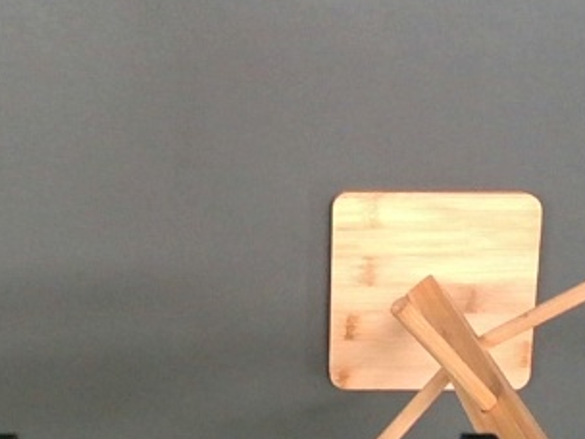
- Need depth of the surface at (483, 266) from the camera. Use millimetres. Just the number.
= 579
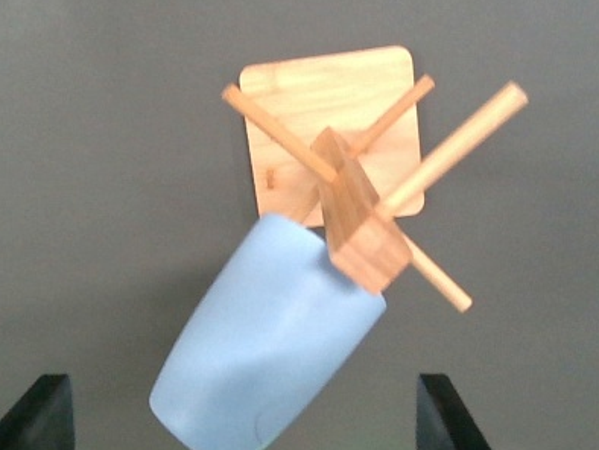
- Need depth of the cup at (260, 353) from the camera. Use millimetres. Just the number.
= 256
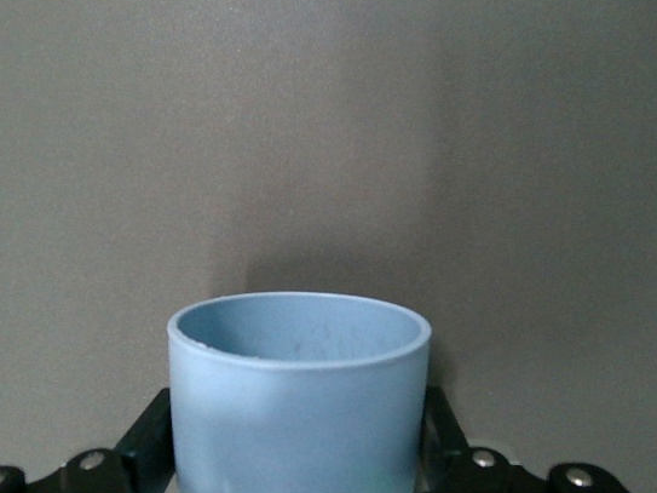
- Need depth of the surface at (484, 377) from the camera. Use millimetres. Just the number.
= 175
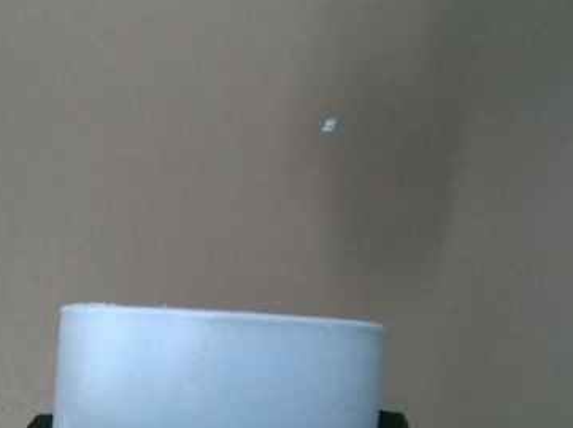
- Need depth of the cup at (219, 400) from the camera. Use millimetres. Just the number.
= 111
